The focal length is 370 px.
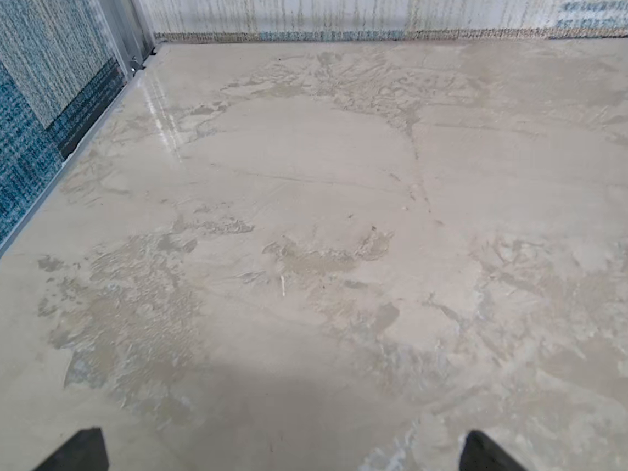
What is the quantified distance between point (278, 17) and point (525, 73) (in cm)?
23.9

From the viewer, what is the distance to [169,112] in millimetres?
311

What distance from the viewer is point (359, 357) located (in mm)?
179

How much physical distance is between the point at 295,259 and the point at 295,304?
2.8 cm

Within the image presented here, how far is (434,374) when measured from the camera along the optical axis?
17.3 centimetres

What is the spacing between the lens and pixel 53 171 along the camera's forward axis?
1.115 feet

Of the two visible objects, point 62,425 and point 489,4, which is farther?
point 489,4

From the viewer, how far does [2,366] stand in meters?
0.178

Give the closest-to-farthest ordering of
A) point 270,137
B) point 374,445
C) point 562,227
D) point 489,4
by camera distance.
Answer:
point 374,445 < point 562,227 < point 270,137 < point 489,4

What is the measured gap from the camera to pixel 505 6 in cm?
37.4

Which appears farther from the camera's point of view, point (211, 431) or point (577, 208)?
point (577, 208)

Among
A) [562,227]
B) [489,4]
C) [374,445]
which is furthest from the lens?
[489,4]

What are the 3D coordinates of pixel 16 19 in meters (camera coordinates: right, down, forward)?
(-0.251, -0.170, 0.292)

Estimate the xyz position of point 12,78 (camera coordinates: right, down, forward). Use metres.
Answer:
(-0.255, -0.124, 0.292)

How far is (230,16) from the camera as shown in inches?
15.58

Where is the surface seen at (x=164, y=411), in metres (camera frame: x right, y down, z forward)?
(-0.070, 0.076, 0.164)

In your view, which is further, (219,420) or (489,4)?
(489,4)

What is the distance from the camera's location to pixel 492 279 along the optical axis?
8.00 inches

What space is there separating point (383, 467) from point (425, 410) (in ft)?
0.096

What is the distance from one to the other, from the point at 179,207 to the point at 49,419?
0.132 meters

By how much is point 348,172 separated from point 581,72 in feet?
0.704

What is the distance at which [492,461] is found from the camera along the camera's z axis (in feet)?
0.285

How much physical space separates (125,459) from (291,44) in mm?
355
